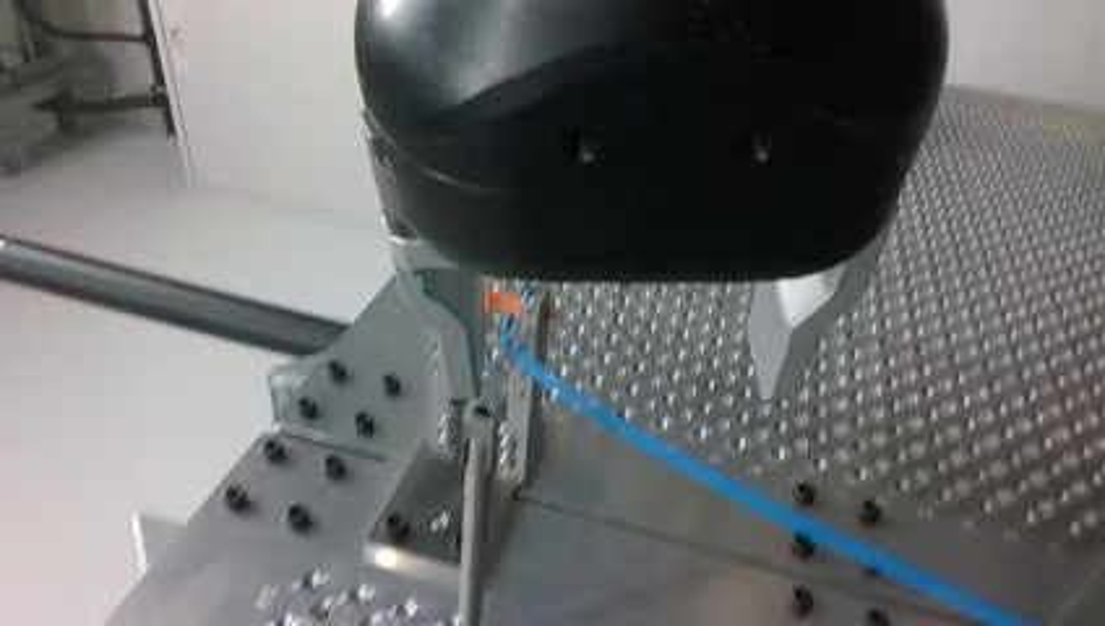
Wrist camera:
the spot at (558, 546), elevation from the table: 0.0 centimetres
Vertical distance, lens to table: 28.4 centimetres
